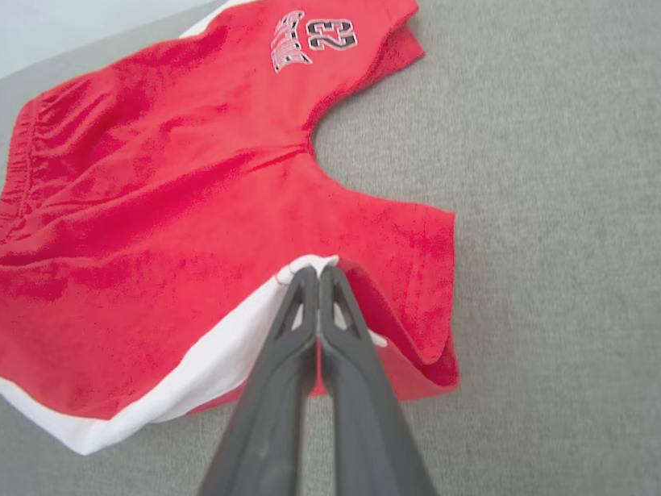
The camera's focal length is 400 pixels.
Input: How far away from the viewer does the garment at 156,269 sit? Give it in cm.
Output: Approximately 21.7cm
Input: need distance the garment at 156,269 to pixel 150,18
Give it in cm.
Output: Approximately 53.7cm
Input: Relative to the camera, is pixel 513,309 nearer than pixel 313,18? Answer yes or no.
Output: Yes
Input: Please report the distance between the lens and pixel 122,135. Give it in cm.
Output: Approximately 26.7cm
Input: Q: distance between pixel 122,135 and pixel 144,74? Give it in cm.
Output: Approximately 5.2cm
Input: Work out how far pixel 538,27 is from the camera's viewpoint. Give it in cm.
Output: Approximately 21.6cm
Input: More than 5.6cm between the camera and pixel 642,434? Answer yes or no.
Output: Yes
